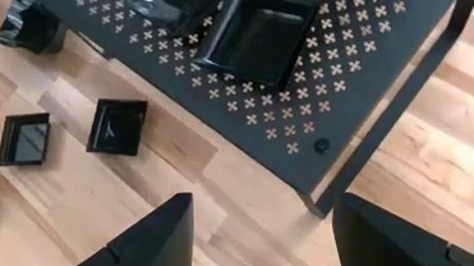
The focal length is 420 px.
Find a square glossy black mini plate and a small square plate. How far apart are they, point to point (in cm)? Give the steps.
Square glossy black mini plate: at (24, 137), depth ≈ 48.0 cm
Small square plate: at (252, 42), depth ≈ 26.6 cm
Difference in the image plane ≈ 26.0 cm
Depth difference = 48.0 - 26.6 = 21.4 cm
Distance = √(difference in the image plane² + depth difference²) = √(26.0² + 21.4²) = 33.7 cm
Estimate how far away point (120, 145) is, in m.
0.444
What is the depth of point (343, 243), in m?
0.098
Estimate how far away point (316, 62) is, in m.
0.261
